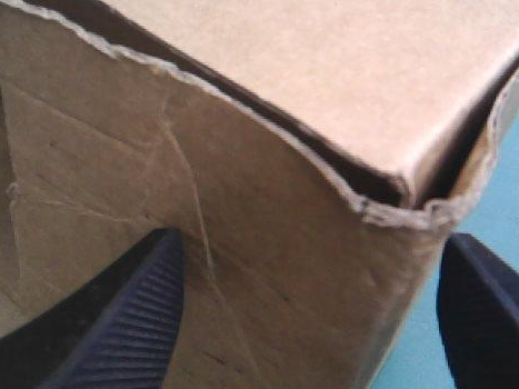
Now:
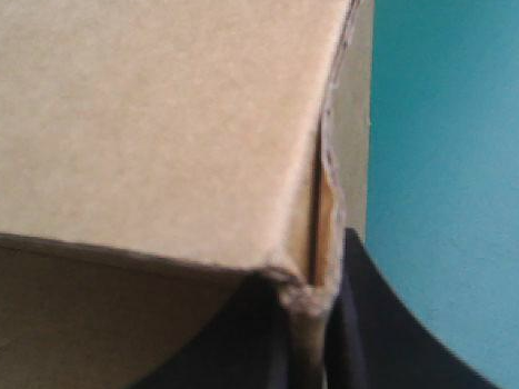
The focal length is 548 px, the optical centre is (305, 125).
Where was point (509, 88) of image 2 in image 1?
hidden
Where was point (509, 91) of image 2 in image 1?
hidden
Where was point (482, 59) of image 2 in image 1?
hidden
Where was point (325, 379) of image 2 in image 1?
moved
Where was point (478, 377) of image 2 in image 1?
on the gripper
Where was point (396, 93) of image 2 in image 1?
hidden
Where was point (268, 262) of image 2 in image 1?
moved
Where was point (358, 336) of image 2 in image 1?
on the gripper
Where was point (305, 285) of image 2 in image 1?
moved
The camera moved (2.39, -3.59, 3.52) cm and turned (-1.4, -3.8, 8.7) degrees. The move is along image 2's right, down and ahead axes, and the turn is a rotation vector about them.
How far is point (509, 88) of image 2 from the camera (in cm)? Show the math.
In image 1: hidden, so can't triangulate
Depth by eye ~ 32.4 cm
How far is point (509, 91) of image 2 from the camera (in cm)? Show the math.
In image 1: hidden, so can't triangulate
Depth by eye ~ 32.3 cm
